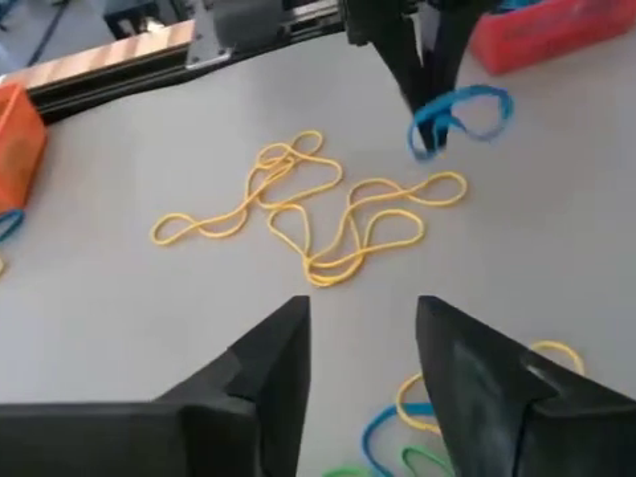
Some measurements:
If an object sitting exactly at the photo's centre swapped places with the red basket located at (524,37), which way would that object move, left or right?
right
Is the red basket located at (524,37) more or less of a hazard to an arm working on the right side of the view than to one on the left?
more
